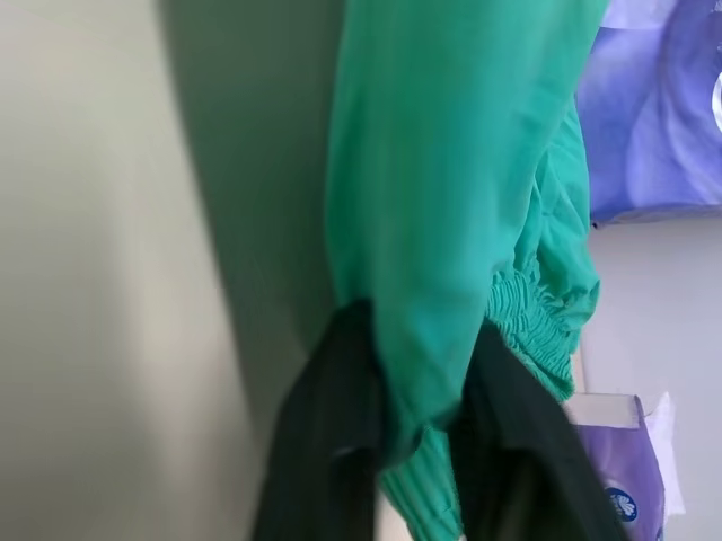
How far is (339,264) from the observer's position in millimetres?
82

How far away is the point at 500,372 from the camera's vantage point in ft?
0.215

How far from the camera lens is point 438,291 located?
62 millimetres

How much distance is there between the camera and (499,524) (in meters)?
0.065

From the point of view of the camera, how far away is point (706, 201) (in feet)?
1.143

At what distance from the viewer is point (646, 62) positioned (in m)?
0.342

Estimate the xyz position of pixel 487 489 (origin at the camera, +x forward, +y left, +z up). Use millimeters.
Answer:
(63, -19, -31)

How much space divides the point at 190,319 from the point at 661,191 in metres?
0.402

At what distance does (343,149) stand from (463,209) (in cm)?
2.7

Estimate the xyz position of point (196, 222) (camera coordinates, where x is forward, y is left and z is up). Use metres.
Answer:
(0.078, 0.028, 0.008)

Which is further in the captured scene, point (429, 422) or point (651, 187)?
point (651, 187)

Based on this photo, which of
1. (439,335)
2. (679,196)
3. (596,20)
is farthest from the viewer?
(679,196)

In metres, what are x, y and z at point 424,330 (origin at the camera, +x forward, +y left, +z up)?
(0.064, -0.010, -0.009)

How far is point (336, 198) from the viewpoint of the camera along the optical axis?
0.080 meters

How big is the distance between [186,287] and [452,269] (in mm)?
45

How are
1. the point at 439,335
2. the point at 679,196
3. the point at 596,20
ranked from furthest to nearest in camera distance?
the point at 679,196, the point at 596,20, the point at 439,335

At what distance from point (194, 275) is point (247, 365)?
0.020 meters

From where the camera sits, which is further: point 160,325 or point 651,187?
point 651,187

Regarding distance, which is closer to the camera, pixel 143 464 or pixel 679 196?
pixel 143 464

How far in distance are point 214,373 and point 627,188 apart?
388 mm

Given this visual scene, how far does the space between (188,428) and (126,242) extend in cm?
3.2

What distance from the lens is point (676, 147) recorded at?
34.8 centimetres

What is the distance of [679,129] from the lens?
1.126 ft
